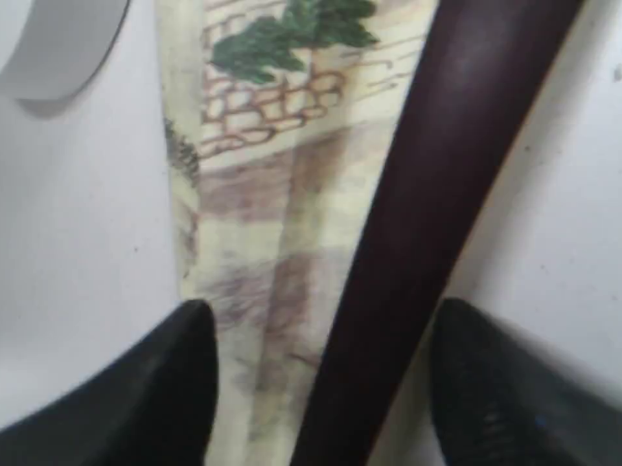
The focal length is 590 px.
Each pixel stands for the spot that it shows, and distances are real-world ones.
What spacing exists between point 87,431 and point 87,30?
0.15 metres

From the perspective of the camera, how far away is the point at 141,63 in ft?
0.57

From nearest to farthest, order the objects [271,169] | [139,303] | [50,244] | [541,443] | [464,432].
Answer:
1. [541,443]
2. [464,432]
3. [271,169]
4. [139,303]
5. [50,244]

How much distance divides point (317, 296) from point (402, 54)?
5.3cm

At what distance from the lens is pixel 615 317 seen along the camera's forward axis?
0.09 meters

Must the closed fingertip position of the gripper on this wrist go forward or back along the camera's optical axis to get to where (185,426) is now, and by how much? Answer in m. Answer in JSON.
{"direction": "back", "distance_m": 0.024}

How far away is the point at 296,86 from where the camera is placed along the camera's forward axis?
11.6cm

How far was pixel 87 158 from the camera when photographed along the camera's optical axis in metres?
0.20

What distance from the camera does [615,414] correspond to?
7.5 centimetres

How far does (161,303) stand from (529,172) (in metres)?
0.12

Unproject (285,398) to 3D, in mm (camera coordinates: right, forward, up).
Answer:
(-6, 134, -37)

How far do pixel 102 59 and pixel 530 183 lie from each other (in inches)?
5.80

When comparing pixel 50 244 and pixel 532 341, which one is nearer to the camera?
pixel 532 341

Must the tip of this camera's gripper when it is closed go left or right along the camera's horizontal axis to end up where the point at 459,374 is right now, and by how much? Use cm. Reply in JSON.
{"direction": "right", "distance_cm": 2.3}

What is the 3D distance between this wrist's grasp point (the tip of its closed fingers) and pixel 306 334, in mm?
8

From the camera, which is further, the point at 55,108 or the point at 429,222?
the point at 55,108

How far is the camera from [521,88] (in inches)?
3.82

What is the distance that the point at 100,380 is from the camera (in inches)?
3.35

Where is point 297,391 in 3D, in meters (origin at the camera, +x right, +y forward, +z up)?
(-0.003, 0.132, -0.035)

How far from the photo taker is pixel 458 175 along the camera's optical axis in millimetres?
105

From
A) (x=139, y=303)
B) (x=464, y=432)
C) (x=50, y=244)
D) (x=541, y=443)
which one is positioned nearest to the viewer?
(x=541, y=443)

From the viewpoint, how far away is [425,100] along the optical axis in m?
0.10

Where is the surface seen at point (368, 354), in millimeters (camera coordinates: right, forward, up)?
(12, 120, -25)

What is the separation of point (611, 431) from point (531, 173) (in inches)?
1.74

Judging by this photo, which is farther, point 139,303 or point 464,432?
point 139,303

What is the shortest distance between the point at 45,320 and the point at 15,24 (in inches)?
4.24

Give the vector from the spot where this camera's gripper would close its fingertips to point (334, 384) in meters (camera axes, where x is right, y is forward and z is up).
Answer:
(0.002, 0.004, -0.009)
